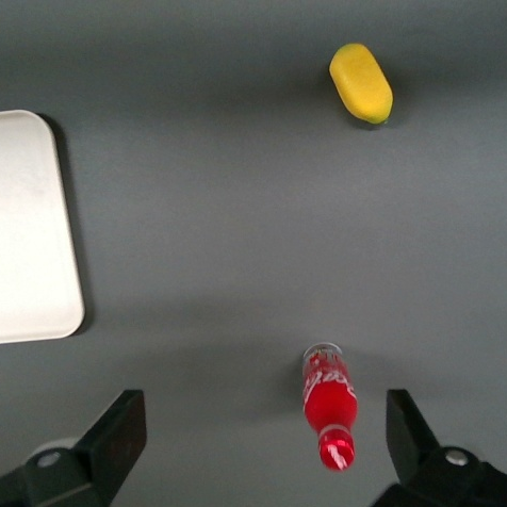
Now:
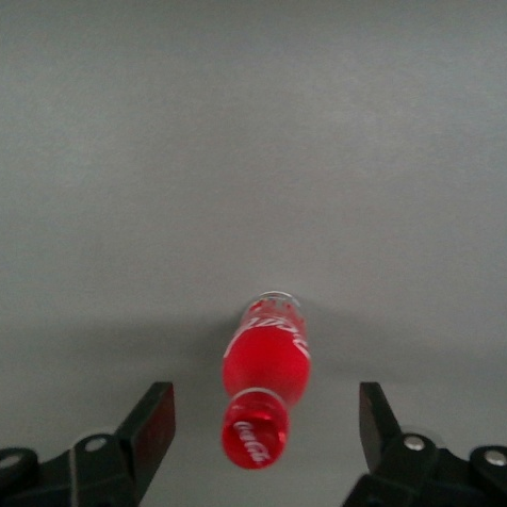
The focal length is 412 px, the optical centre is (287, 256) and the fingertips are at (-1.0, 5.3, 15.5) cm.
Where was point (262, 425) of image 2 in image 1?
[342, 447]
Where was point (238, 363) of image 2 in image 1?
[317, 409]
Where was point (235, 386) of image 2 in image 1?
[320, 424]
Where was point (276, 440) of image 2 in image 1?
[349, 454]
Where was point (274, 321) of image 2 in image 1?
[332, 375]
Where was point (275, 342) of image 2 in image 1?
[337, 392]
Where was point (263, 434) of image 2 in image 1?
[342, 452]
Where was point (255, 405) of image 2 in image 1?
[336, 436]
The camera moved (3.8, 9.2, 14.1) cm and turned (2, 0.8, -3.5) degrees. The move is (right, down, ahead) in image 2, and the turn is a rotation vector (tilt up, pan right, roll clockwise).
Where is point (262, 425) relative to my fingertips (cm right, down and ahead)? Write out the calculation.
Same point in image 1: (342, 447)
Lens distortion: small
Without the rotation = (342, 447) rotated by (-2, -0.8, 3.5) degrees = (325, 467)
Parallax in x = 325 − 262 = 63 px
Pixels from centre = 325 − 287 = 38 px
Depth = (focal length × move right − pixels from centre × move ahead) ÷ parallax = (412 × 3.8 − 38 × 14.1) ÷ 63 = (1565.6 − 535.8) ÷ 63 = 1029.8 ÷ 63 = 16.3 cm
Right of the camera = (x − centre x) × depth ÷ focal length = (262 − 287) × 16.3 ÷ 412 = -1.0 cm
Down from the camera = (y − centre y) × depth ÷ focal length = (425 − 256) × 16.3 ÷ 412 = 6.7 cm
From the fingertips = (right, down, depth) − fingertips = (-1.0, 6.7, 16.3) − (-1.0, 5.3, 15.5) = (0.0, 1.4, 0.8) cm
Between the fingers? maybe
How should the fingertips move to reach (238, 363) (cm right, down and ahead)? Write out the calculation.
Same point in image 1: (317, 409)
Lens distortion: small
Without the rotation = (317, 409) rotated by (-2, -0.8, 3.5) degrees = (302, 427)
Parallax in x = 302 − 238 = 64 px
Pixels from centre = 302 − 287 = 15 px
Depth = (focal length × move right − pixels from centre × move ahead) ÷ parallax = (412 × 3.8 − 15 × 14.1) ÷ 64 = (1565.6 − 211.5) ÷ 64 = 1354.1 ÷ 64 = 21.2 cm
Right of the camera = (x − centre x) × depth ÷ focal length = (238 − 287) × 21.2 ÷ 412 = -2.5 cm
Down from the camera = (y − centre y) × depth ÷ focal length = (363 − 256) × 21.2 ÷ 412 = 5.5 cm
From the fingertips = (right, down, depth) − fingertips = (-2.5, 5.5, 21.2) − (-1.0, 5.3, 15.5) = (-1.5, 0.2, 5.7) cm
Between the fingers? no
